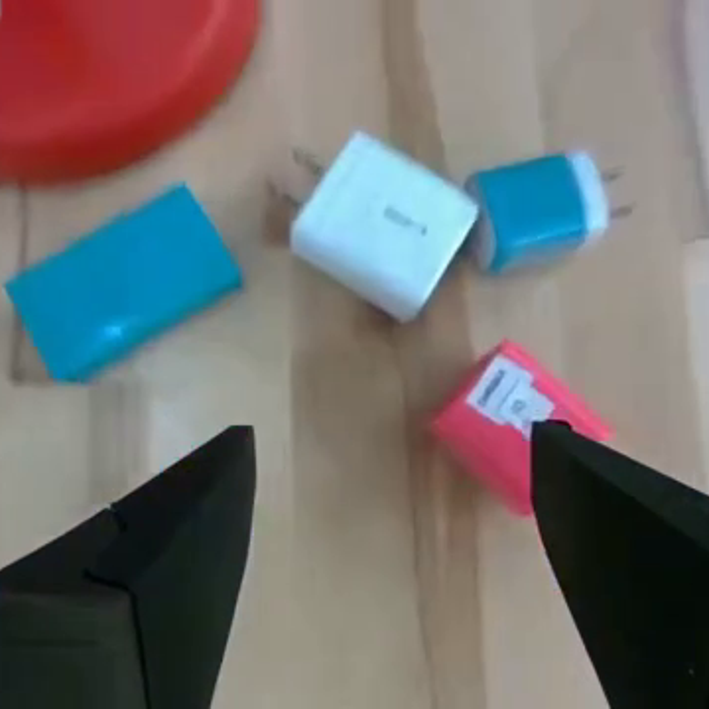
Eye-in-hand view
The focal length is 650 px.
For the tool to point directly at the white block at pixel [385, 223], does it move up or down in the camera picture?
Move the hand up.
For the fingers to point straight at the flat teal rectangle, how much horizontal and vertical travel is needed in inches? A rough figure will do.
Translate 3 in to the left and 0 in up.
Which way should I jog the tool to line it up with the pink block at pixel [511, 418], left or right?
That's right.
Is moving up or moving down in the wrist cam view what aims the gripper at the small teal block at pixel [540, 209]?
Up, in the image.
Horizontal alignment with the small teal block at pixel [540, 209] requires moving which way, left or right?
I'm going with right.
